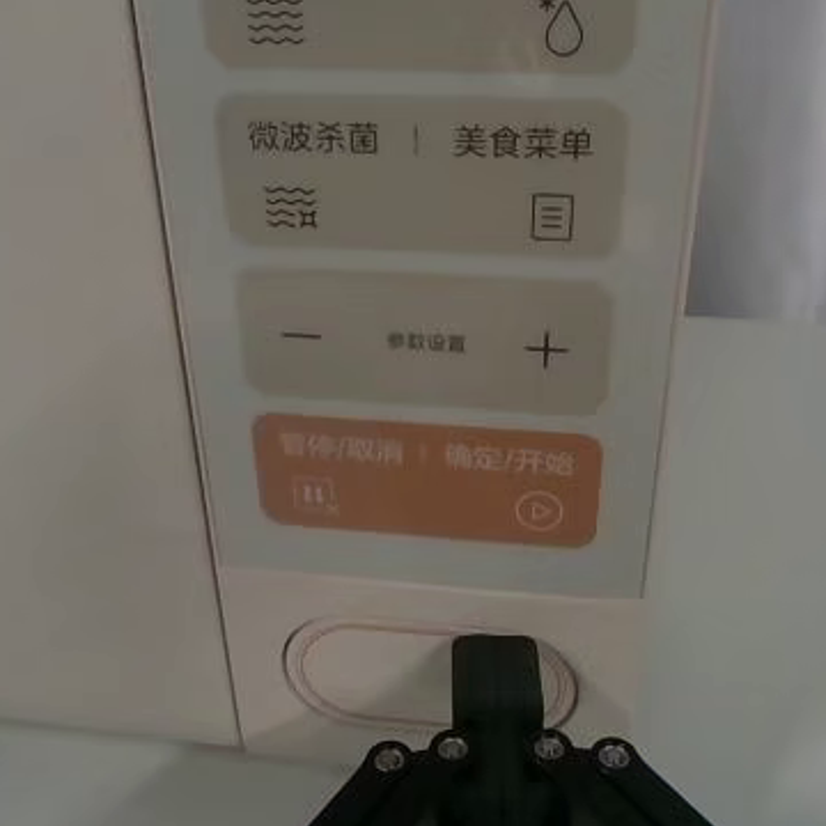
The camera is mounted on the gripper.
I'd like to know the distance between the large plain cream pill-shaped button at pixel column 372, row 664 and the orange rectangular key at pixel column 427, row 476.
=> 4.7 cm
Quick question, how long is the orange rectangular key?
=> 6.0 cm
Camera distance of the large plain cream pill-shaped button?
=> 17.6 cm
